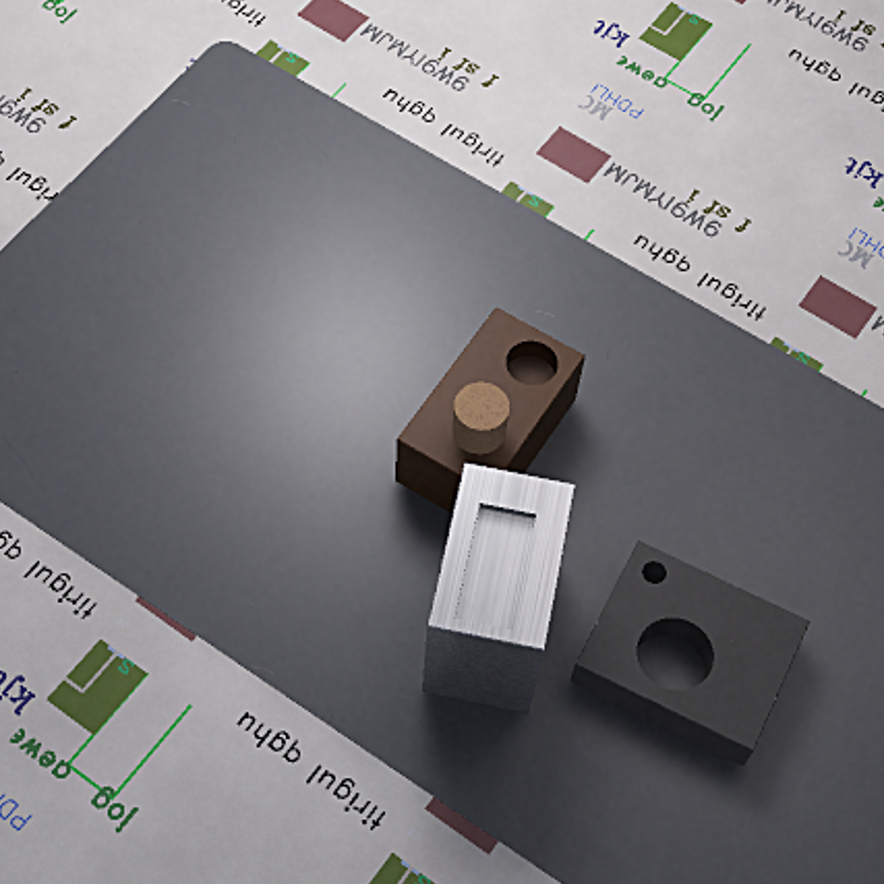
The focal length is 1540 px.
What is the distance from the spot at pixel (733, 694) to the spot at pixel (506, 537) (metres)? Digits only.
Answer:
0.12
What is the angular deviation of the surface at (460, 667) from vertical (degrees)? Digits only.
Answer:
0
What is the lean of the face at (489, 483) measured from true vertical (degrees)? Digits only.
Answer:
90
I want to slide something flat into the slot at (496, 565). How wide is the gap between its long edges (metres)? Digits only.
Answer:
0.02
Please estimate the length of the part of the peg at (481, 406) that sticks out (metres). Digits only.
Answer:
0.02
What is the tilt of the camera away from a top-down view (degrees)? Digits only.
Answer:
29
